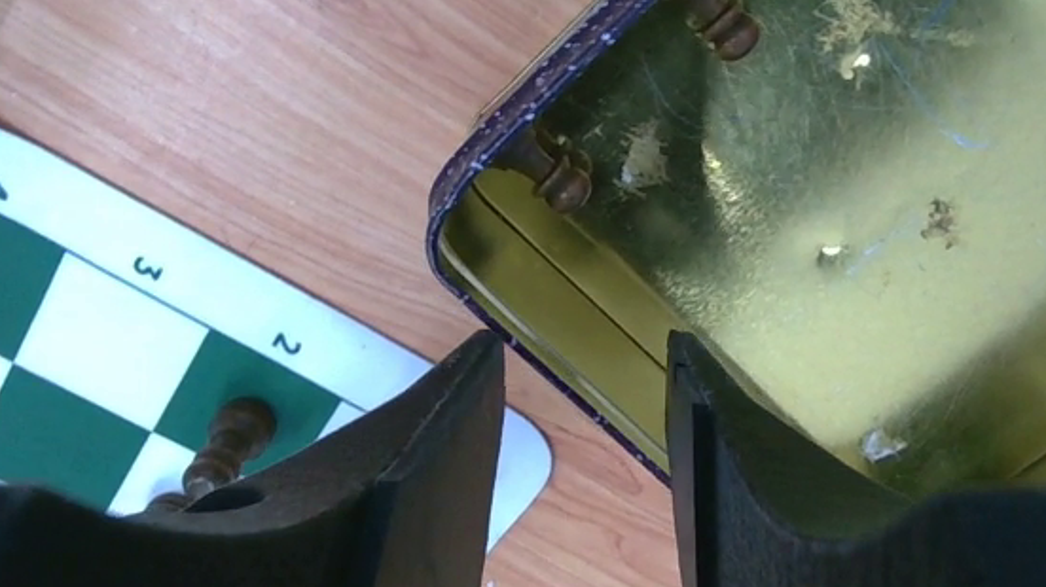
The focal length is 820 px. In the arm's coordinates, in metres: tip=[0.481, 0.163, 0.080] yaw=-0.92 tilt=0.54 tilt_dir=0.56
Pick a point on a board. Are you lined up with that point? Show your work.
Board: pixel (46, 326)
Going straight down, the gripper lands at: (581, 276)
Error right in the picture ~ -0.133 m
Error up in the picture ~ -0.017 m
Picture right, in the arm's axes = (cos(yaw), sin(yaw)) = (cos(-0.92), sin(-0.92)) = (0.606, -0.796)
Picture up, in the arm's axes = (-sin(yaw), cos(yaw)) = (0.796, 0.606)
Move = error right * picture right + error up * picture up = -0.133 * (0.606, -0.796) + (-0.017) * (0.796, 0.606) = (-0.094, 0.096) m
New position = tip + move = (0.481, 0.163) + (-0.094, 0.096) = (0.387, 0.259) m
Length of the move = sqrt((-0.094)**2 + 0.096**2) = 0.134 m
Lined up (within 0.02 m)? 0.134 >= 0.02, so no
